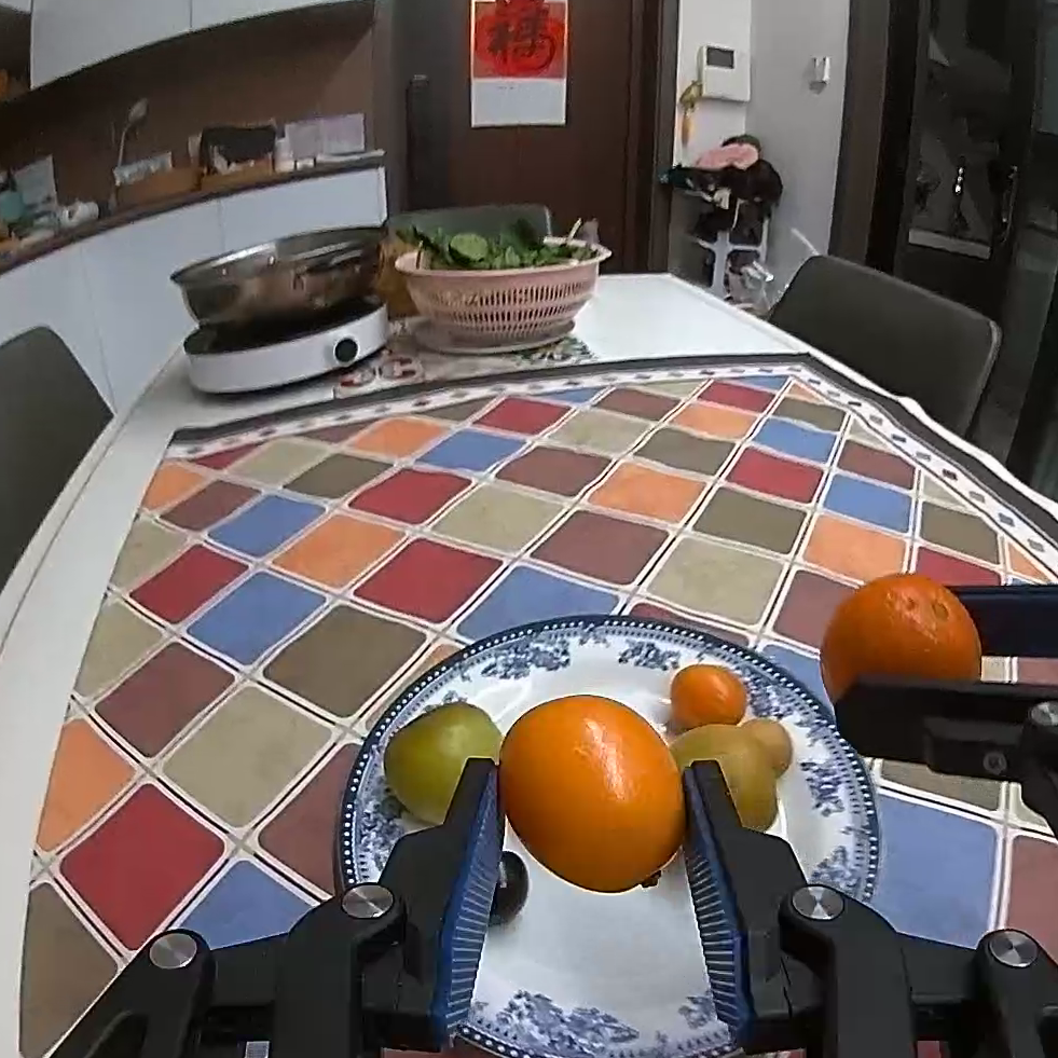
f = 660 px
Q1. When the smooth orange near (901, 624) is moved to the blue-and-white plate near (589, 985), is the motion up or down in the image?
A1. down

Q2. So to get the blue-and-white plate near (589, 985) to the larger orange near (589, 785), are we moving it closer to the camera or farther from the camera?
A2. closer

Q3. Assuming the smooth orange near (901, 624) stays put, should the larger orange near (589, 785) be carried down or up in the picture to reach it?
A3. up

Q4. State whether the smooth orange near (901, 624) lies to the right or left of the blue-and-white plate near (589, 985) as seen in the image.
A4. right

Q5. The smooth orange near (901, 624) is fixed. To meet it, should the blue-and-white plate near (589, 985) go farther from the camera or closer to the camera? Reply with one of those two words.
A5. closer

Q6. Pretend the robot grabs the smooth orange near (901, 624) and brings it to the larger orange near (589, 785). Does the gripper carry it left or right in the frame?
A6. left

